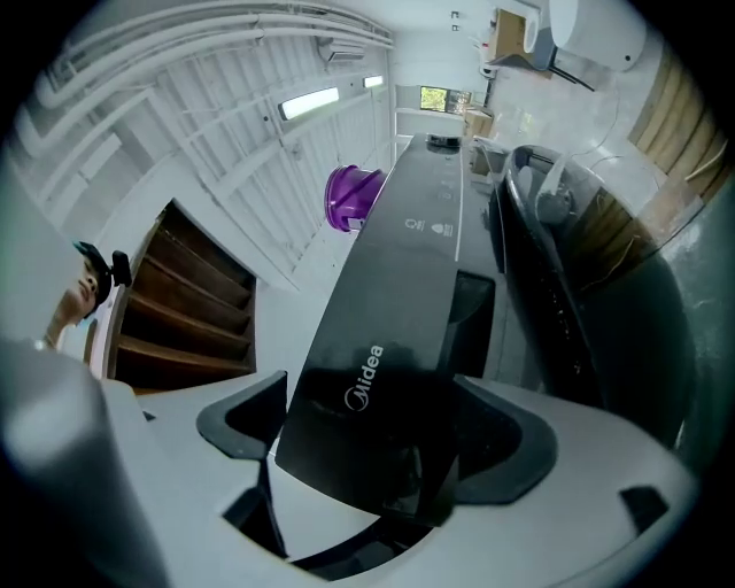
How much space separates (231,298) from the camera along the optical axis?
1481 millimetres

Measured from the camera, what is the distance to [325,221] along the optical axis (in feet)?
10.050

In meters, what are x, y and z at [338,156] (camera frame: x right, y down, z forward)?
(-0.537, -2.501, 2.713)

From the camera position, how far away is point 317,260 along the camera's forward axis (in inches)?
125.72

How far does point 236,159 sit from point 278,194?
2.343 ft

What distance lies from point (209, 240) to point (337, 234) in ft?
8.605

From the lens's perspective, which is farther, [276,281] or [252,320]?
[276,281]

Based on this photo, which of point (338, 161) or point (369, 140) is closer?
point (338, 161)

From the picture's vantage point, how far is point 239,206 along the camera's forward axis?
1.458 metres

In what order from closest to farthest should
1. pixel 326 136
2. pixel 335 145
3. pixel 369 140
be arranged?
pixel 326 136, pixel 335 145, pixel 369 140

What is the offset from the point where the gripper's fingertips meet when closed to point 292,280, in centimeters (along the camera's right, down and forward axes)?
(-104.9, -21.0, 222.2)

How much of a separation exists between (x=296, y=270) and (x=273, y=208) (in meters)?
1.066

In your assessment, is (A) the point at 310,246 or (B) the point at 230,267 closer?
(B) the point at 230,267

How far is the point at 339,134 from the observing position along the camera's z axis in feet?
8.050

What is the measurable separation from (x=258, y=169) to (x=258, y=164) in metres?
0.258

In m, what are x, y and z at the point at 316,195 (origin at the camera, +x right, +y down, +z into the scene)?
(-0.841, -1.591, 2.597)

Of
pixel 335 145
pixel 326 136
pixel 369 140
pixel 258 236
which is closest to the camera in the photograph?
pixel 258 236

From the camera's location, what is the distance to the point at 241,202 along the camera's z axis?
147.0cm

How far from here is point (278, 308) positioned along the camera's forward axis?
1768mm

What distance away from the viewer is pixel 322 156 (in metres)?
2.345

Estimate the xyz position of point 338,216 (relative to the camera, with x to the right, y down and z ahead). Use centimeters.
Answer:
(-6.6, -17.1, 37.2)

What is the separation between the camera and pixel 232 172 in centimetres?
118.7

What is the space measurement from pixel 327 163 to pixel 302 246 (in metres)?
1.513

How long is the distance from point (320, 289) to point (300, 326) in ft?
6.718

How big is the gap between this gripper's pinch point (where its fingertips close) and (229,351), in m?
1.760

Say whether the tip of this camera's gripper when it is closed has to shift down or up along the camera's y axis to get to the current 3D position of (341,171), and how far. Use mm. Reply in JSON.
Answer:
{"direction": "up", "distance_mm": 321}
